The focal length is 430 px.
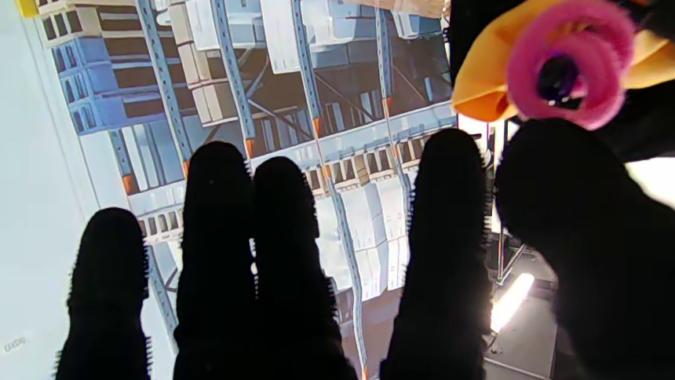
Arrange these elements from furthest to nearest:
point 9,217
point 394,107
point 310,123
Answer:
point 394,107 > point 310,123 > point 9,217

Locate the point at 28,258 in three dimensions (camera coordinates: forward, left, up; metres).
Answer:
(0.348, 0.268, -0.060)

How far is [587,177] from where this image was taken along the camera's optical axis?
0.072 m

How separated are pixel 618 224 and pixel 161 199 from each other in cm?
44.2

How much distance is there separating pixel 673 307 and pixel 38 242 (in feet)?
1.400

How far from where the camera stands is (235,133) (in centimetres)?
52.6

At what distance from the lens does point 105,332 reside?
9.6 centimetres

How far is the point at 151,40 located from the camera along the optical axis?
438 mm

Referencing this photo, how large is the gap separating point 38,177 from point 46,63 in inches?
4.05

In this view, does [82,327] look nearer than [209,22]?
Yes

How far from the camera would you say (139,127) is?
0.423 metres

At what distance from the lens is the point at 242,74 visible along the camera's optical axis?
0.539 meters

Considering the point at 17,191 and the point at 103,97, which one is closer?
the point at 17,191

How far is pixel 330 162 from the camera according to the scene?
0.680 metres

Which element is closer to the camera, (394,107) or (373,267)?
(373,267)

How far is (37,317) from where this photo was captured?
1.156 feet

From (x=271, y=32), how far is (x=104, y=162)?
11.76 inches

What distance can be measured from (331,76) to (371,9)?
0.190 metres

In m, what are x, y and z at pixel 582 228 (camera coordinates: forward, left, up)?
(0.067, -0.036, -0.006)

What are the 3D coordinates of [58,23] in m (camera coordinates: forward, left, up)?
(0.364, 0.254, 0.151)

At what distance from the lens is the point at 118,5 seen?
41.0 cm

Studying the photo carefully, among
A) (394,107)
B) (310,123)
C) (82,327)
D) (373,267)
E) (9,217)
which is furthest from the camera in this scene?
(394,107)

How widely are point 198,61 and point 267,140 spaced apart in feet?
0.446
